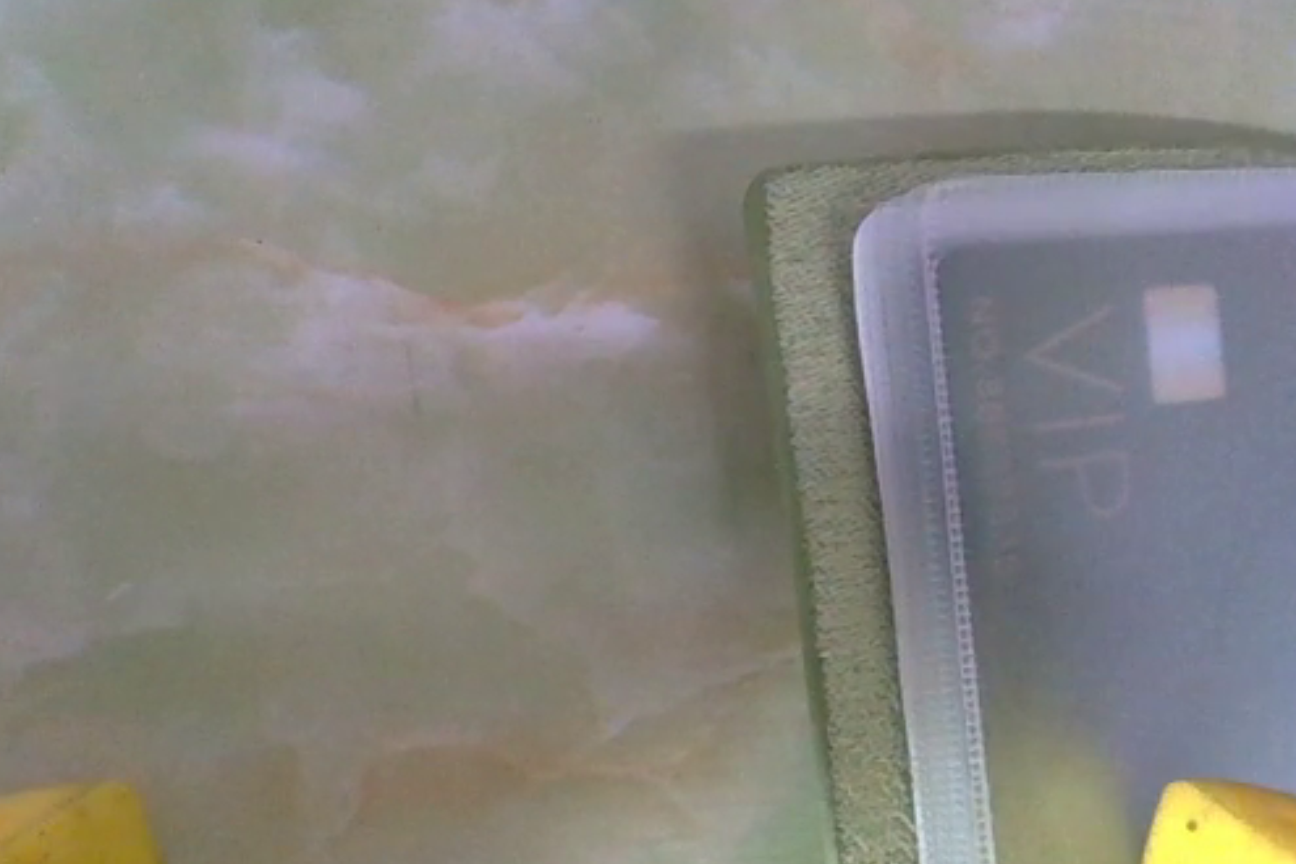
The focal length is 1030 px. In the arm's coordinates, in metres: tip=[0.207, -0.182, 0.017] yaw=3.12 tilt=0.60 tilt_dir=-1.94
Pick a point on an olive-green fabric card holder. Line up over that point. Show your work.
Olive-green fabric card holder: pixel (826, 608)
Where the gripper would land: (623, 749)
Error right in the picture ~ 0.018 m
Error up in the picture ~ 0.014 m
Picture right, in the arm's axes = (cos(yaw), sin(yaw)) = (cos(3.12), sin(3.12)) = (-1.000, 0.022)
Picture up, in the arm's axes = (-sin(yaw), cos(yaw)) = (-0.022, -1.000)
Move = error right * picture right + error up * picture up = 0.018 * (-1.000, 0.022) + 0.014 * (-0.022, -1.000) = (-0.018, -0.014) m
Target = tip + move = (0.207, -0.182) + (-0.018, -0.014) = (0.189, -0.196) m
Distance to move = sqrt((-0.018)**2 + (-0.014)**2) = 0.023 m
Already lined up (within 0.02 m)? 0.023 >= 0.02, so no
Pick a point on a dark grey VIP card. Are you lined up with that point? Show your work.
Dark grey VIP card: pixel (1205, 477)
Where the gripper would land: (623, 749)
Error right in the picture ~ 0.055 m
Error up in the picture ~ 0.028 m
Picture right, in the arm's axes = (cos(yaw), sin(yaw)) = (cos(3.12), sin(3.12)) = (-1.000, 0.022)
Picture up, in the arm's axes = (-sin(yaw), cos(yaw)) = (-0.022, -1.000)
Move = error right * picture right + error up * picture up = 0.055 * (-1.000, 0.022) + 0.028 * (-0.022, -1.000) = (-0.056, -0.027) m
Target = tip + move = (0.207, -0.182) + (-0.056, -0.027) = (0.151, -0.209) m
Distance to move = sqrt((-0.056)**2 + (-0.027)**2) = 0.062 m
Lined up (within 0.02 m)? 0.062 >= 0.02, so no
